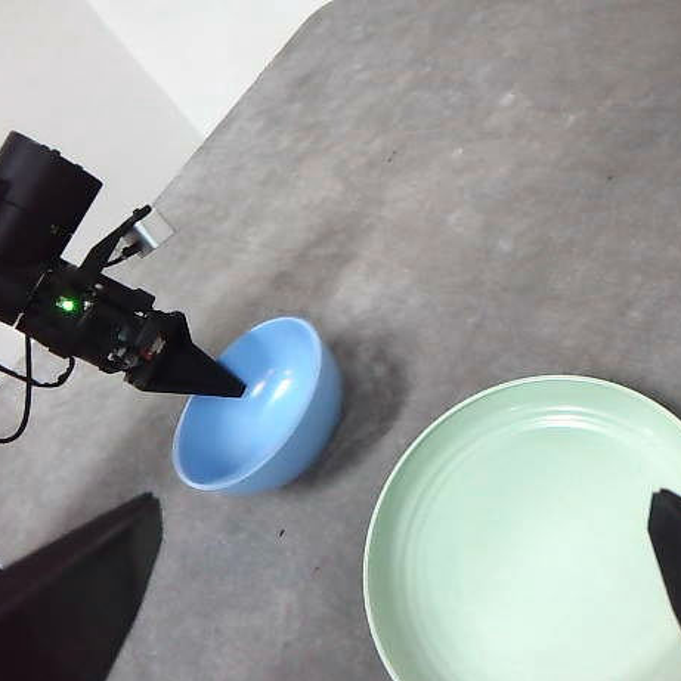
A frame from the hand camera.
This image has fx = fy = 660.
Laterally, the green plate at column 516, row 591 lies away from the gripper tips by 0.059 m to the right.
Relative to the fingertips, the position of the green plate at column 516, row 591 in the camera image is lower.
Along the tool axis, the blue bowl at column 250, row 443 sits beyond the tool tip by 0.336 m.
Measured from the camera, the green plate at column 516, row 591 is 0.359 m away.
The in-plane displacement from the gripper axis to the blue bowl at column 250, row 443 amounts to 0.116 m to the left and 0.172 m down.
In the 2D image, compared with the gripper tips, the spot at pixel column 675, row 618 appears lower.
